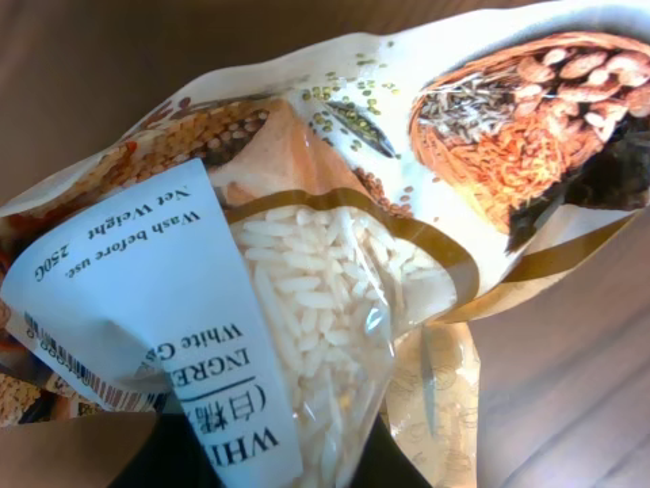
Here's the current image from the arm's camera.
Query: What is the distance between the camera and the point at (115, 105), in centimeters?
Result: 15.7
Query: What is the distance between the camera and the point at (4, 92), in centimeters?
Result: 15.8
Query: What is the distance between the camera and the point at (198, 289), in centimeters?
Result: 7.2
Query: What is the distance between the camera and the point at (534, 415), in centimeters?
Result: 15.4
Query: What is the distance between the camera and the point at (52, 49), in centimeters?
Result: 15.8
